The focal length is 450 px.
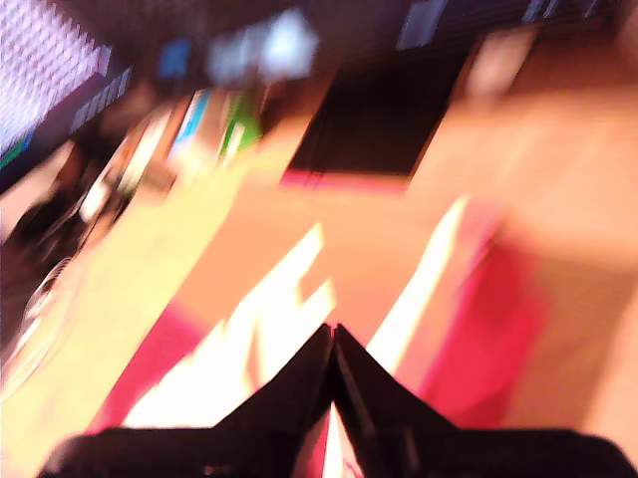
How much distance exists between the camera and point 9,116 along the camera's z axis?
71.2 centimetres

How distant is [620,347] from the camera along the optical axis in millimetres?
255

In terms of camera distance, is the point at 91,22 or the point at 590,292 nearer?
the point at 590,292

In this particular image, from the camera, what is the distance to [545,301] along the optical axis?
293mm

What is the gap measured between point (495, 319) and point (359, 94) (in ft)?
1.154

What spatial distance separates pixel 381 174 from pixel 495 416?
0.830 ft

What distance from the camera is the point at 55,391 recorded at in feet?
1.989

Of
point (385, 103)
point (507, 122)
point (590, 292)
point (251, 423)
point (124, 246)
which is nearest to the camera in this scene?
point (251, 423)

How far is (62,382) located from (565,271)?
24.38 inches

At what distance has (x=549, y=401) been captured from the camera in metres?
0.260

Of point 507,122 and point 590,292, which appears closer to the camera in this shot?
point 590,292

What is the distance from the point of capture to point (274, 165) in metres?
0.589

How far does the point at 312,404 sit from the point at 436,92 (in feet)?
1.449

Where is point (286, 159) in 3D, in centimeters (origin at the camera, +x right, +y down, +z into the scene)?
(-4.9, -10.2, 58.0)

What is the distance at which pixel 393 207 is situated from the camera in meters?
0.418

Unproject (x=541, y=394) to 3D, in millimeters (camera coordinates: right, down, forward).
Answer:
(126, 91, 265)

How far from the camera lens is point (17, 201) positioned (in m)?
0.849

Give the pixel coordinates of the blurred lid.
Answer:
(300,300)
